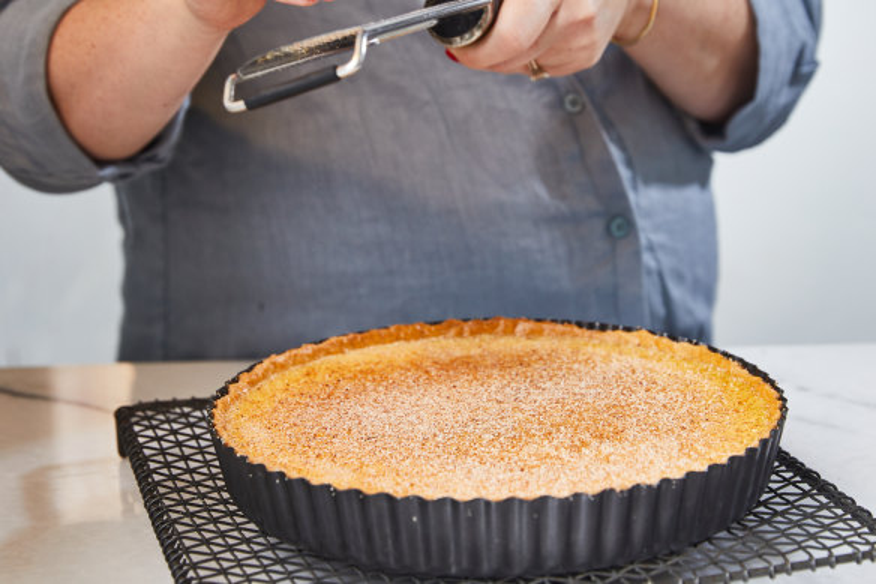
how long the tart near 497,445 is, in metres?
0.256
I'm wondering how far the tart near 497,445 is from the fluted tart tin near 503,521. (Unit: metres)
0.072
